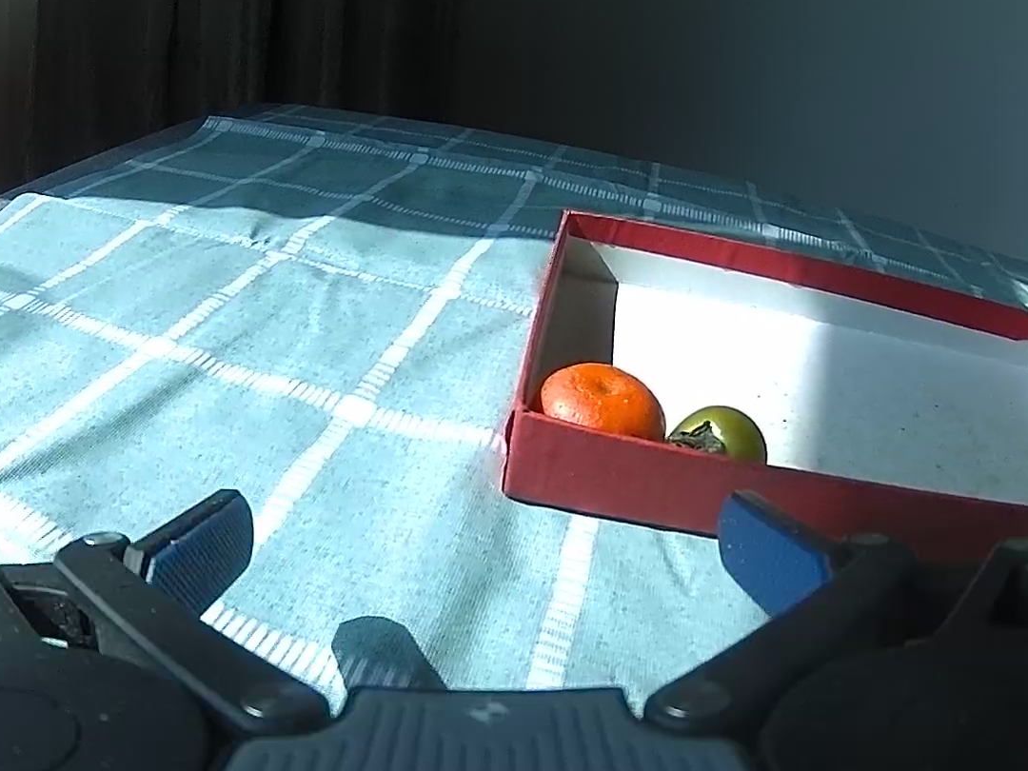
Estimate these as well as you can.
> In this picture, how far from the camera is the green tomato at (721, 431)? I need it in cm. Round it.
Roughly 21 cm from the viewpoint.
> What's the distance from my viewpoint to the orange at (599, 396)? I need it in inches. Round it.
Around 9 in.
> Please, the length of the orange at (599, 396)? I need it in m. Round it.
That's around 0.04 m.
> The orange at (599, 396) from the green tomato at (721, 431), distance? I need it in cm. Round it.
Close to 4 cm.
